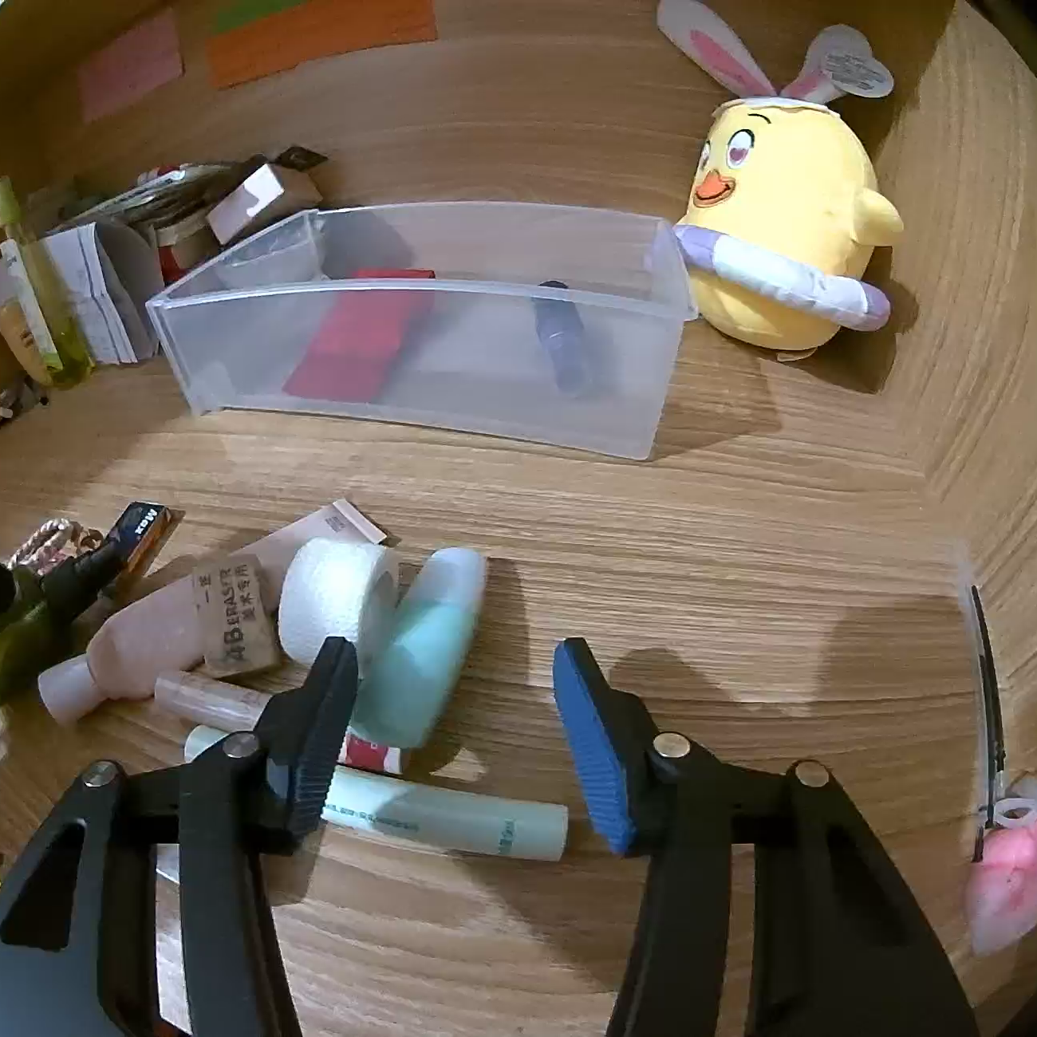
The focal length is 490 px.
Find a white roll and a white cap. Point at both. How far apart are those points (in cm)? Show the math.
White roll: at (338, 585), depth ~ 12.5 cm
White cap: at (68, 689), depth ~ 12.6 cm
Offset across the image ~ 11.1 cm
Depth offset = 12.6 - 12.5 = 0.1 cm
Distance = sqrt(offset across the image**2 + depth offset**2) = sqrt(11.1**2 + 0.1**2) = 11.1 cm
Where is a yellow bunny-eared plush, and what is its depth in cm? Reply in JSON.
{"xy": [786, 178], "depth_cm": 16.6}
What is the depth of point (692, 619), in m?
0.150
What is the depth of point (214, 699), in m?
0.130
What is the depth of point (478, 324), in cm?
17.5
